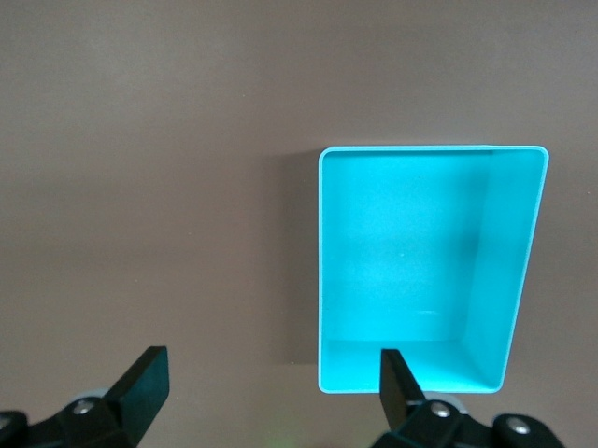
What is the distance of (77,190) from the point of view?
19.76 inches

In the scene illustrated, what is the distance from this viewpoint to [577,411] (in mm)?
597

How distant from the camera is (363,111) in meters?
0.465

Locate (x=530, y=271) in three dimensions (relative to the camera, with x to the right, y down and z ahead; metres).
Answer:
(0.336, 0.067, 0.526)

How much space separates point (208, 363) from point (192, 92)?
41.2 cm

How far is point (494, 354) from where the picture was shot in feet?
1.569

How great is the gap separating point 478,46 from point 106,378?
738 mm

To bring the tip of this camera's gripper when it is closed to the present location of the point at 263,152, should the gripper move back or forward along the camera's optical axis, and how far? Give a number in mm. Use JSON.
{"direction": "forward", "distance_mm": 319}

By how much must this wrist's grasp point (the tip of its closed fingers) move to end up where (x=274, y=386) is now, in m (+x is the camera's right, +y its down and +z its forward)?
(-0.034, 0.207, 0.430)

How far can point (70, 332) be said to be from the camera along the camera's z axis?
1.870ft

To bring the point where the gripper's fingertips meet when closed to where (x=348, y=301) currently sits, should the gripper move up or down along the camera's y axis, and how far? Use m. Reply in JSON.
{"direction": "down", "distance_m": 0.054}

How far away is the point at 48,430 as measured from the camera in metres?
0.102

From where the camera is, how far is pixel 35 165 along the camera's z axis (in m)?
0.493

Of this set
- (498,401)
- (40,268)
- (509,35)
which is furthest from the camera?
(498,401)

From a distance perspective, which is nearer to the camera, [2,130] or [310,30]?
[310,30]

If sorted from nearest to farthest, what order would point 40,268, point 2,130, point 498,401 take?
point 2,130
point 40,268
point 498,401

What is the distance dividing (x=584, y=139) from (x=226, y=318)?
0.558m

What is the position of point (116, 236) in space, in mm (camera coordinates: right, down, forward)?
(-268, 16, 521)

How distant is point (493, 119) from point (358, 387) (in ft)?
1.293

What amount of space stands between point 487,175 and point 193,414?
0.600 m

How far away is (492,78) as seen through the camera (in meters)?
0.451

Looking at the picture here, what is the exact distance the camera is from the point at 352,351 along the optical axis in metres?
0.545

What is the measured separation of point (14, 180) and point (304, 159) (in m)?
0.405

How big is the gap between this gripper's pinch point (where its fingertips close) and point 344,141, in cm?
36.3

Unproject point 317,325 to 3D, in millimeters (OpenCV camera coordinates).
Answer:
(25, 154, 558)

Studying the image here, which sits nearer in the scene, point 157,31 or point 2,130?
point 157,31

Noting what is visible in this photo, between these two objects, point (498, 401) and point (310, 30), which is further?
point (498, 401)
